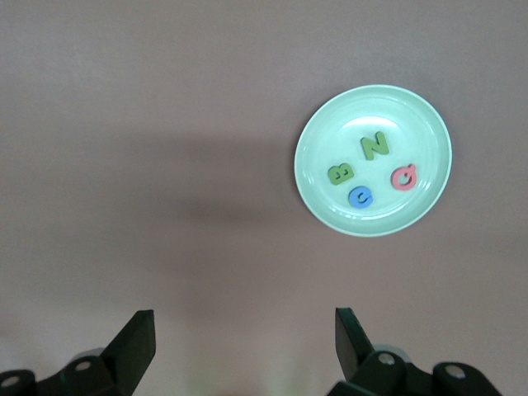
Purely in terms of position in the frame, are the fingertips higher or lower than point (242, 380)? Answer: In the frame, the fingertips appear higher than point (242, 380).
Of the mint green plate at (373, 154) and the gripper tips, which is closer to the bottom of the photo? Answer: The gripper tips are closer to the bottom edge than the mint green plate at (373, 154).
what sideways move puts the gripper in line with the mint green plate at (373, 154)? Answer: Around 158 millimeters right.
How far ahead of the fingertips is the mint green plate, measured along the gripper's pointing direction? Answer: Still 276 millimeters.
